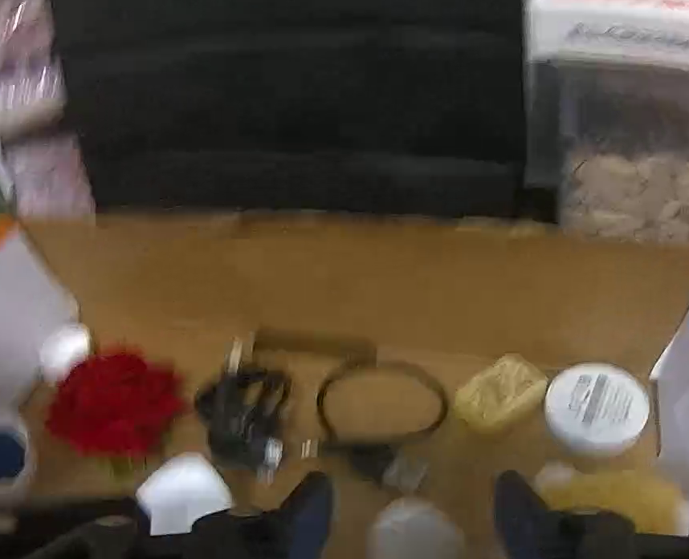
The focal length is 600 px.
Prompt: What distance is the white-lidded jar located at column 598, row 409 from the camera at?
Response: 20.5 centimetres.

Prompt: Checking: how far is the point at column 166, row 267 from my camera right now?
Response: Its depth is about 25.7 centimetres.

Prompt: how far away is the point at column 275, row 322 from the camera in this shot
Response: I'd estimate 25.6 centimetres.

Prompt: Which is further off, the point at column 293, row 135 or the point at column 397, row 241?
Response: The point at column 293, row 135 is deeper.

Prompt: Range to the point at column 499, row 38?
Response: I'd estimate 22.5 centimetres.

Prompt: Where along the depth axis is the point at column 576, row 309, counting from the camera?
Response: 21.1 centimetres from the camera.

Prompt: Estimate the camera's range to the point at column 307, row 72.
Response: Close to 26.8 centimetres.

